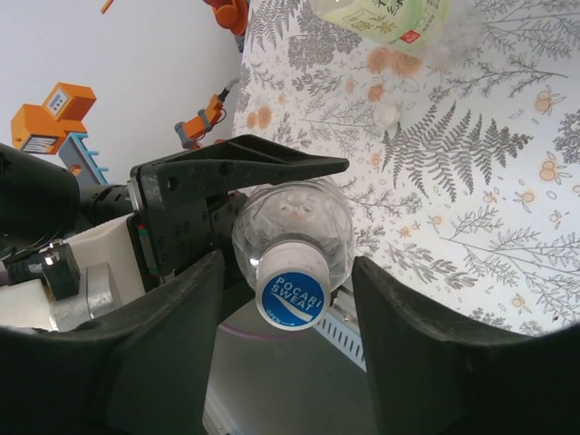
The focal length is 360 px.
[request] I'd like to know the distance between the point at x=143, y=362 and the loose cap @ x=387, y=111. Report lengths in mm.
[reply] 412 millimeters
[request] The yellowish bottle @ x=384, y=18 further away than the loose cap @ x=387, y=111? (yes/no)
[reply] no
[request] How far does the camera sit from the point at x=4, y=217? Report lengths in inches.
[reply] 7.5 inches
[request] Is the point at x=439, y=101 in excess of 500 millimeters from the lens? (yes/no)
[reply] no
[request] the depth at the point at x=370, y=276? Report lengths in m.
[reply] 0.115 meters
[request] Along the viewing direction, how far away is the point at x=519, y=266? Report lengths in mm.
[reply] 322 millimeters
